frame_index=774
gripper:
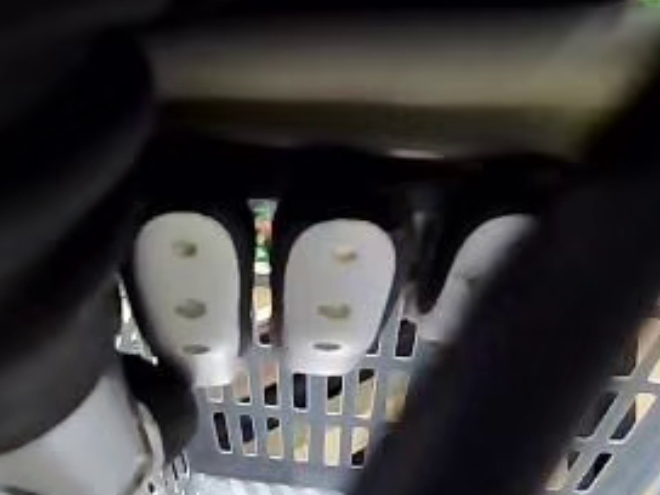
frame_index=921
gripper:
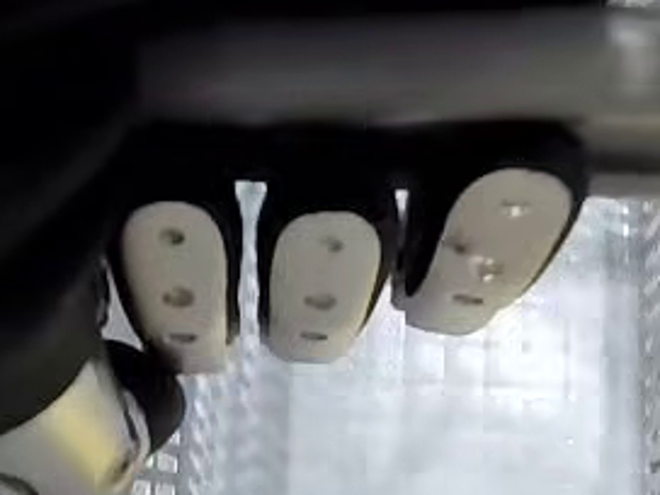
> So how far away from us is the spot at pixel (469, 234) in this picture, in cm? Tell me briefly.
8.8 centimetres or so.
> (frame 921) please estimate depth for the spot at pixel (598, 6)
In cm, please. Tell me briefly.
Close to 7.9 centimetres.
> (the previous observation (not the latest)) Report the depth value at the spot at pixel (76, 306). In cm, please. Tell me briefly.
6.8 centimetres, roughly.
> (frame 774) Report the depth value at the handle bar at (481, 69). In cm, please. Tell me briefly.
Its depth is about 7.8 centimetres.
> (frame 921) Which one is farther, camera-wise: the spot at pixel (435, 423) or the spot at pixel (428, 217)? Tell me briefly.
The spot at pixel (435, 423) is the farther one.
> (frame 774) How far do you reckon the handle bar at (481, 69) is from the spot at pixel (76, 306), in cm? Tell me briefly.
Looks like 4.5 centimetres.
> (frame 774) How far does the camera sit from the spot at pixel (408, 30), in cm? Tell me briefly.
Around 7.8 centimetres.
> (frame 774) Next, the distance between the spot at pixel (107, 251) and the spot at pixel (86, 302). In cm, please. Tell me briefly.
It comes to 0.6 centimetres.
